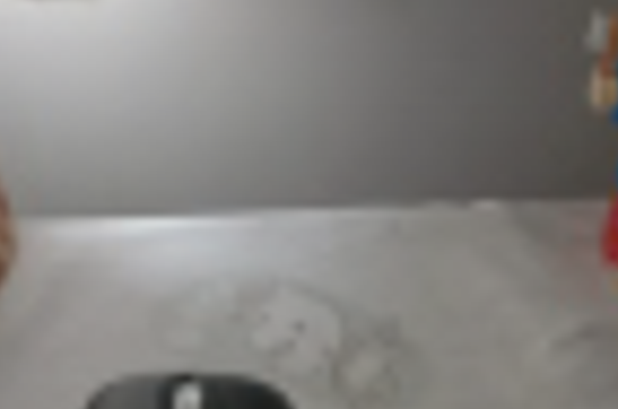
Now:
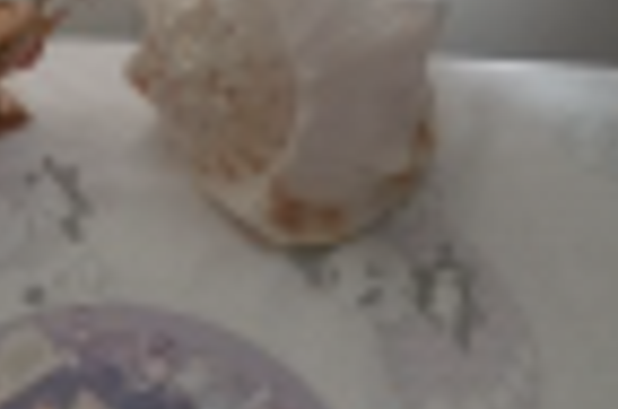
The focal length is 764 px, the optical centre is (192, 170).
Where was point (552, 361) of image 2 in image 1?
out of view
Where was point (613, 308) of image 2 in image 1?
out of view
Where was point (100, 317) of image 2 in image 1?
out of view
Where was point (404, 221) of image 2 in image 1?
out of view
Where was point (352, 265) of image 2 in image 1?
out of view
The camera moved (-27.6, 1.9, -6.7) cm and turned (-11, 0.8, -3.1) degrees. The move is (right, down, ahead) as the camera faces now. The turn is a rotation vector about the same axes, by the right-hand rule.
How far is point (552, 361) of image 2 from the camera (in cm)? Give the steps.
Same point in image 1: out of view, so can't triangulate
Estimated depth ≈ 34.8 cm
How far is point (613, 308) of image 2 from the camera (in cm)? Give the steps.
Same point in image 1: out of view, so can't triangulate
Estimated depth ≈ 37.2 cm
